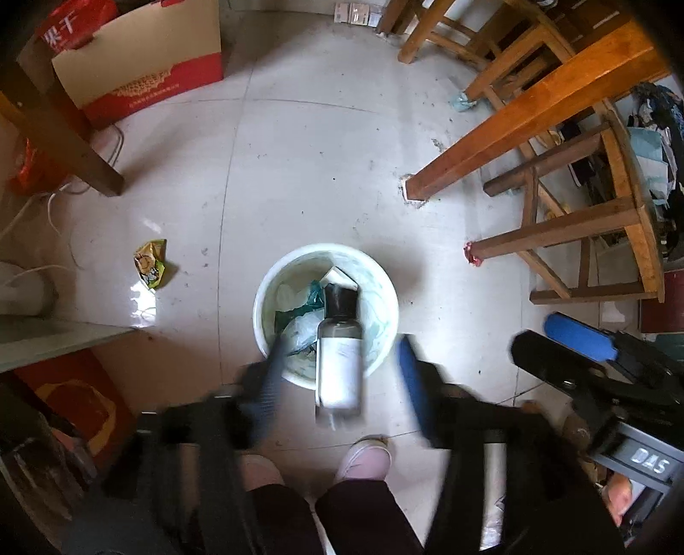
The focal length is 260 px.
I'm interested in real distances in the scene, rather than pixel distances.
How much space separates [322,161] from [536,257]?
20.21 inches

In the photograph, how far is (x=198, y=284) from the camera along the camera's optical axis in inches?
17.06

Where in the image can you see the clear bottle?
[339, 345]

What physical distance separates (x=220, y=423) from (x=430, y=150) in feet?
2.306

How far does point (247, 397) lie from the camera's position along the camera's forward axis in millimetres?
72

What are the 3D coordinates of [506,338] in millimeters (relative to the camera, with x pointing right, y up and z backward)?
(459, -178, -614)

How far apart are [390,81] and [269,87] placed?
34.8 centimetres

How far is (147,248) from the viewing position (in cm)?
39.3

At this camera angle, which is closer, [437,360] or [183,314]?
[183,314]

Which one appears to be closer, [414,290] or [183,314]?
[183,314]

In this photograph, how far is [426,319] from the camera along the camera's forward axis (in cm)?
54.7

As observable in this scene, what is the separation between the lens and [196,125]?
0.449 meters

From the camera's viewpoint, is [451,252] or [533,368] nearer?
[533,368]

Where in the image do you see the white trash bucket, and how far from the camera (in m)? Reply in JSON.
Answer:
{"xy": [387, 337], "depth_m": 0.338}

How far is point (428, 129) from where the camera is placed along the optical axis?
1.988 ft

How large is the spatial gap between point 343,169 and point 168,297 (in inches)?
17.37

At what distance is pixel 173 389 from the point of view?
0.396 metres

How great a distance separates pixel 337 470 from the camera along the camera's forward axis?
460 mm

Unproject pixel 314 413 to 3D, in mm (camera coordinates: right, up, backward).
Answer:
(-56, -274, -465)
